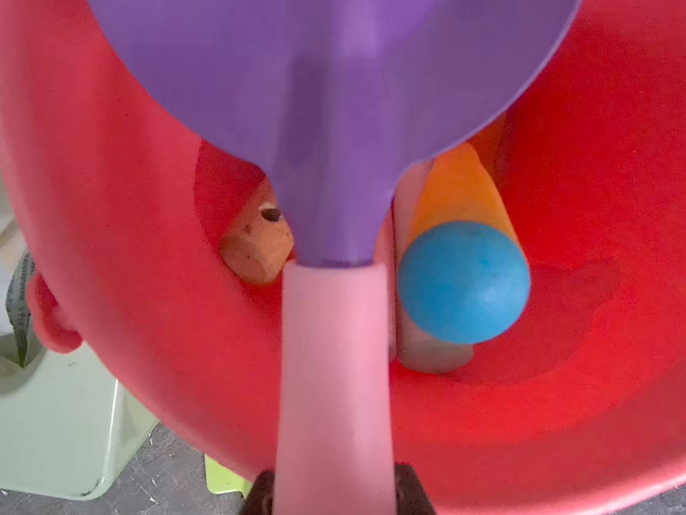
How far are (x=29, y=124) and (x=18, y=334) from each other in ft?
0.440

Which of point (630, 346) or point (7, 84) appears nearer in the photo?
point (7, 84)

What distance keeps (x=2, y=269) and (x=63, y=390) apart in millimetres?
53

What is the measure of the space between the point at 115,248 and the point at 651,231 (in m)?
0.167

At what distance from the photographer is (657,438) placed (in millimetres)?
107

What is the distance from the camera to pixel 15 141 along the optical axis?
81 millimetres

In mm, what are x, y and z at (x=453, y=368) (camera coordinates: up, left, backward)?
(-36, -38, -148)

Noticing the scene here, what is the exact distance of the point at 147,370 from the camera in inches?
3.58

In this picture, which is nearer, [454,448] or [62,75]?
[62,75]

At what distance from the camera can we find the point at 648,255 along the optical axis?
0.146 m

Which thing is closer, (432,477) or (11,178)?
(11,178)

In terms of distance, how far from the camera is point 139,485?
11.30 inches

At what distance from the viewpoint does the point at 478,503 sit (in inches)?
3.99

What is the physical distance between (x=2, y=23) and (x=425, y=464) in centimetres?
12.8

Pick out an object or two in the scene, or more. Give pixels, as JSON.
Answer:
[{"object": "purple trowel", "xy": [335, 27]}]

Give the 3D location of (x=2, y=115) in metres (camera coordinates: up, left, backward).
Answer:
(0.025, 0.065, -0.079)

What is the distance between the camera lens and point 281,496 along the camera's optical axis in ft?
0.253

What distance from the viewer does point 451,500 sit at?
10.1 cm
